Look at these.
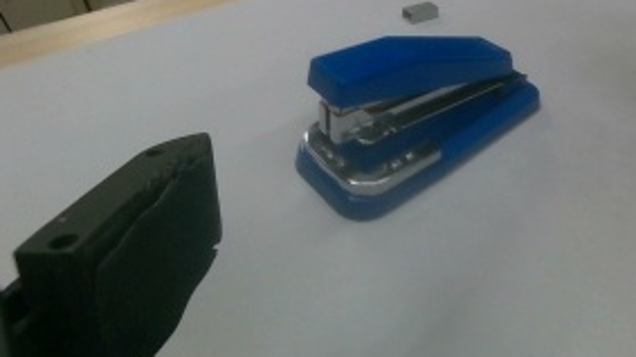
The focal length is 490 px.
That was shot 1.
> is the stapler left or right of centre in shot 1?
right
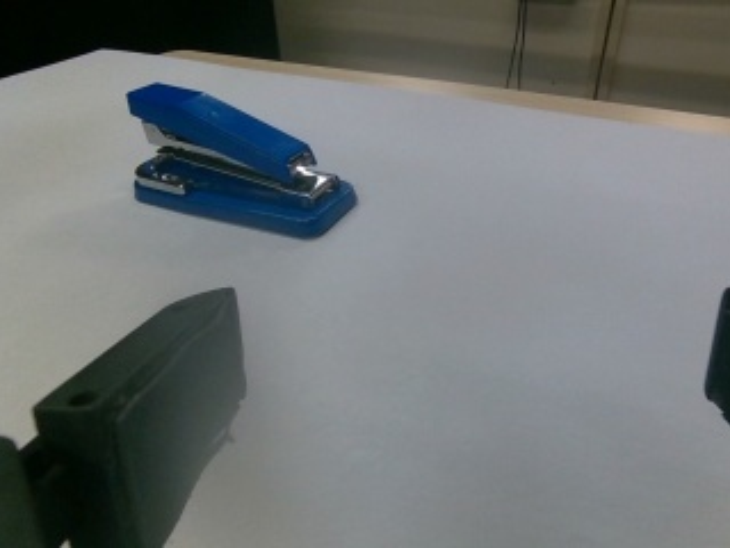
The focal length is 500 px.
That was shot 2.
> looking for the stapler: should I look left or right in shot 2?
left
